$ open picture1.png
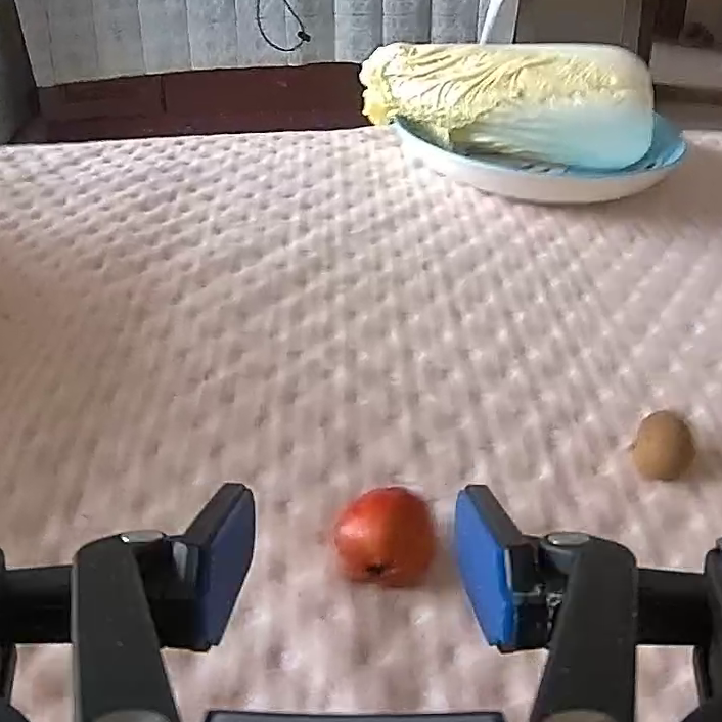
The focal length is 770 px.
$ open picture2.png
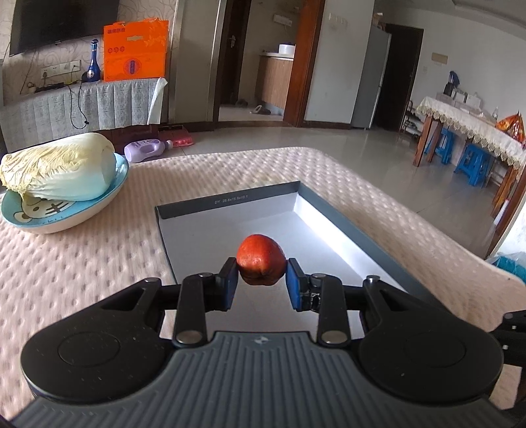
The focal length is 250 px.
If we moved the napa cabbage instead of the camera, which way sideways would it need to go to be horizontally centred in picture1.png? left
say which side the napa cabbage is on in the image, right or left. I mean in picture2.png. left
